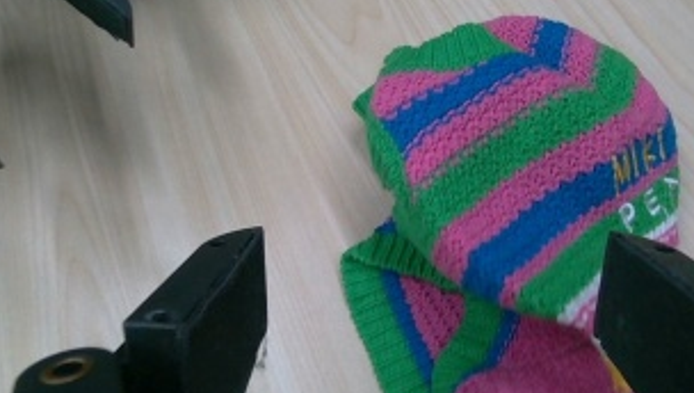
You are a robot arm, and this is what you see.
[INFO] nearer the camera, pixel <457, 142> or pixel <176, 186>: Pixel <457, 142>
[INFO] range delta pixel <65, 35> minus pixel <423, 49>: 117 mm
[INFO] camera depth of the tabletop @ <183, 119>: 271 mm
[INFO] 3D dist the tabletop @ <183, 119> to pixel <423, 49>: 138 mm
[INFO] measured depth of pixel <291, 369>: 201 mm
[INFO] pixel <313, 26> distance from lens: 287 mm
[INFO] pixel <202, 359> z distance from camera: 69 mm
